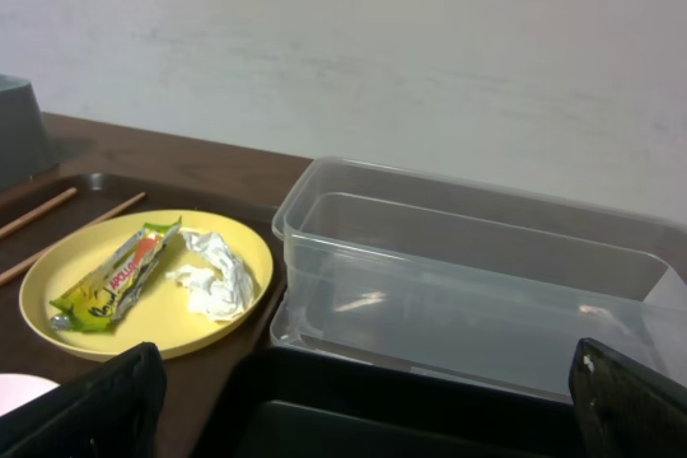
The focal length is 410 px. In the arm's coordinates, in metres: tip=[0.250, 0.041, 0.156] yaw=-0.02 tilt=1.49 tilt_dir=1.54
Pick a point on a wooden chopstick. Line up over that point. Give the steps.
Wooden chopstick: pixel (19, 269)
Going straight down, the gripper lands: below the image
Error right in the image ≈ -0.272 m
Error up in the image ≈ 0.212 m
Image right, in the arm's axes = (cos(yaw), sin(yaw)) = (cos(-0.02), sin(-0.02)) = (1.000, -0.020)
Image up, in the arm's axes = (-sin(yaw), cos(yaw)) = (0.020, 1.000)
Move = error right × image right + error up × image up = -0.272 × (1.000, -0.020) + 0.212 × (0.020, 1.000) = (-0.268, 0.217) m
New position = tip + move = (0.250, 0.041) + (-0.268, 0.217) = (-0.018, 0.258) m
Distance to move = √((-0.268)² + 0.217²) = 0.345 m
Lined up to begin with (within 0.02 m)? 0.345 ≥ 0.02, so no
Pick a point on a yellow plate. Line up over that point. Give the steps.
Yellow plate: pixel (160, 323)
Going straight down, the gripper lands: below the image
Error right in the image ≈ -0.137 m
Error up in the image ≈ 0.167 m
Image right, in the arm's axes = (cos(yaw), sin(yaw)) = (cos(-0.02), sin(-0.02)) = (1.000, -0.020)
Image up, in the arm's axes = (-sin(yaw), cos(yaw)) = (0.020, 1.000)
Move = error right × image right + error up × image up = -0.137 × (1.000, -0.020) + 0.167 × (0.020, 1.000) = (-0.134, 0.170) m
New position = tip + move = (0.250, 0.041) + (-0.134, 0.170) = (0.116, 0.211) m
Distance to move = √((-0.134)² + 0.170²) = 0.216 m
Lined up to begin with (within 0.02 m)? 0.216 ≥ 0.02, so no
